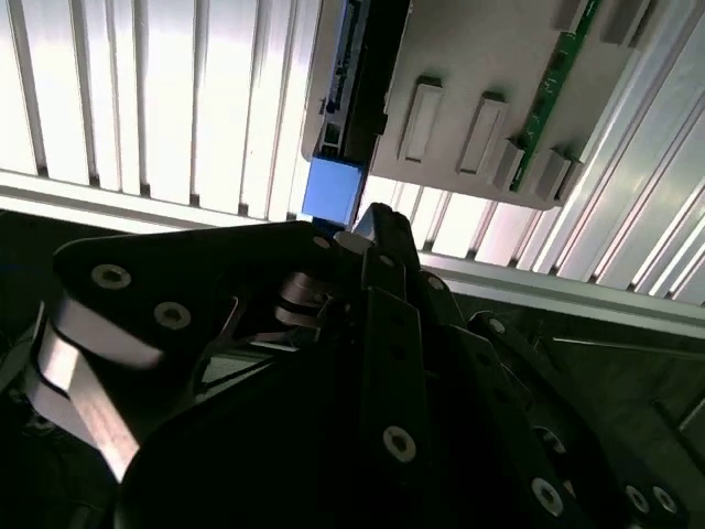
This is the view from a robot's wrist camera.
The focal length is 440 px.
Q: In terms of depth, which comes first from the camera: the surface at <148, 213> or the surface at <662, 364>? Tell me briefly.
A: It's the surface at <148, 213>.
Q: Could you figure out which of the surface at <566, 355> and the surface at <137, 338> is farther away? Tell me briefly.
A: My answer is the surface at <566, 355>.
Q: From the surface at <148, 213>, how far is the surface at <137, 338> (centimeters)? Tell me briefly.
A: Straight line: 33.2 cm.
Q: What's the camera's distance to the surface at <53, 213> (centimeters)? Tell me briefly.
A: The surface at <53, 213> sits about 36.1 cm away.
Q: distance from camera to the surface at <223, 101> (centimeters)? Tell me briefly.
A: That's 31.5 cm.
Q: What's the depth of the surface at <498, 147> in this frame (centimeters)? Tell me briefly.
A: Around 32.0 cm.
